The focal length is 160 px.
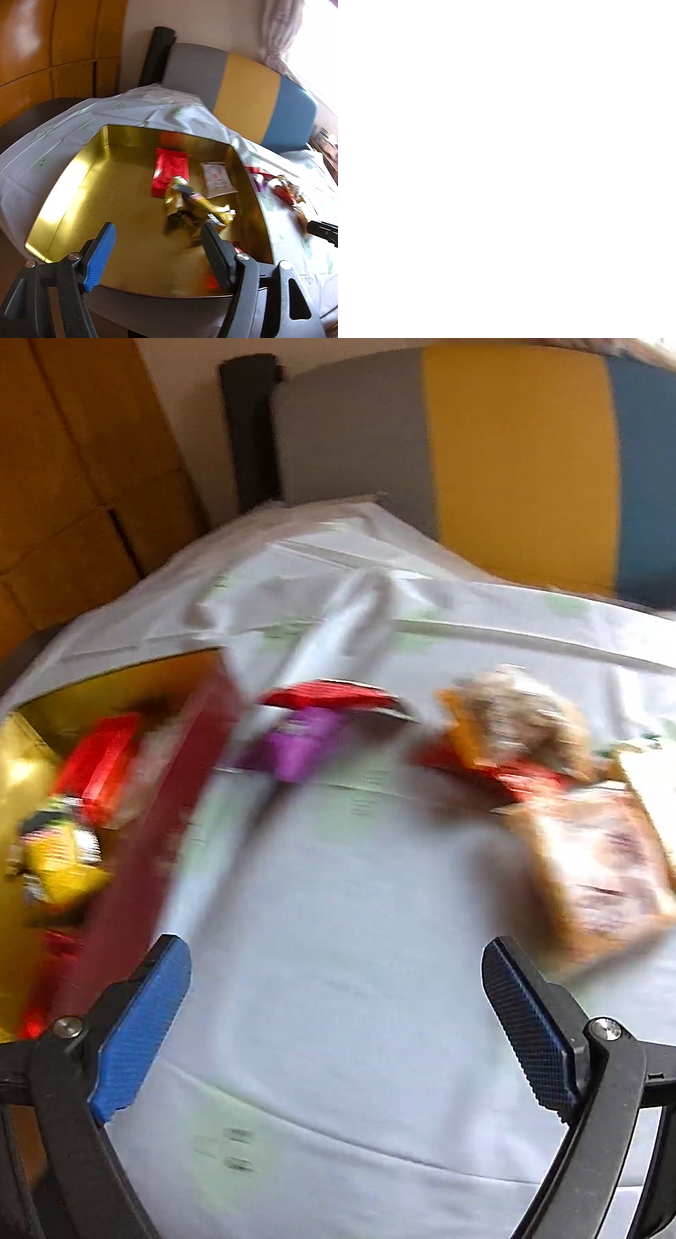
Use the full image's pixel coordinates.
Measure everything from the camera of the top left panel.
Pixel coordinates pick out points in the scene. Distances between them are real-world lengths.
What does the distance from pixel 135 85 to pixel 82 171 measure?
1298mm

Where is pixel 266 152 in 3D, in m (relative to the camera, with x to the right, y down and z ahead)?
(0.323, -0.060, 0.457)

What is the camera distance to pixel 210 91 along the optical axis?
897 mm

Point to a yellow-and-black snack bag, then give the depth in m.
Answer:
[195,205], 0.194 m

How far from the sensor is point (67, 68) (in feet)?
2.156

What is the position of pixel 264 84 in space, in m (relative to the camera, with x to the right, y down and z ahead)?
(0.607, -0.545, 0.776)

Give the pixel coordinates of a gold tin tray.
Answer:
(76, 197)

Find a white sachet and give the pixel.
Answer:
(217, 178)

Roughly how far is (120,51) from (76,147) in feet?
4.148

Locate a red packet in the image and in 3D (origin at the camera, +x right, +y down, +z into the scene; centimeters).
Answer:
(172, 171), at (0.5, 0.5, 27.0)

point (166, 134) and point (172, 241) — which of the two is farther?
point (166, 134)

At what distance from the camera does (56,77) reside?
61.8 cm

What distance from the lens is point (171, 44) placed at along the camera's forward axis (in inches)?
34.82

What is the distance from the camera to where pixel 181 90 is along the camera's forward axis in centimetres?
93.8

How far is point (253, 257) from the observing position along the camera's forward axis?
0.165 meters

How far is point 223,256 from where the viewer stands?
2.81 inches

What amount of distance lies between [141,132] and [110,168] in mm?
94

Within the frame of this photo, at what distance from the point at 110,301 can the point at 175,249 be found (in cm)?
10.3

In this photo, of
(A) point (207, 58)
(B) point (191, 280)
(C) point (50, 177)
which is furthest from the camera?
(A) point (207, 58)

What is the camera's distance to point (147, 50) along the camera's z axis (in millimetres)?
949
